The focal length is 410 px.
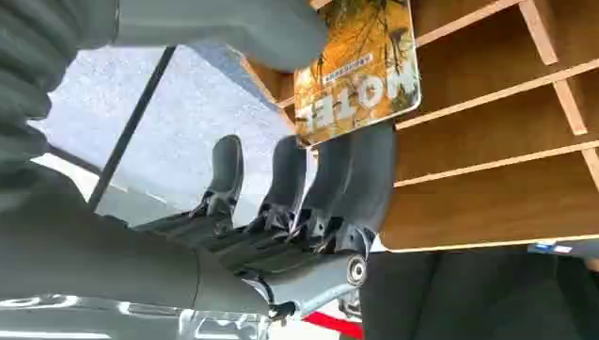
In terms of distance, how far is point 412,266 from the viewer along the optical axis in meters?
0.72

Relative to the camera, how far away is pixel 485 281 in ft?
2.15

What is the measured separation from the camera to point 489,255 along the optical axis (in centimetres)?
67.1

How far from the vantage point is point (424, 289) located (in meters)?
0.69

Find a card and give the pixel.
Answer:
(359, 61)

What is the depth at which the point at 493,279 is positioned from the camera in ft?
2.14
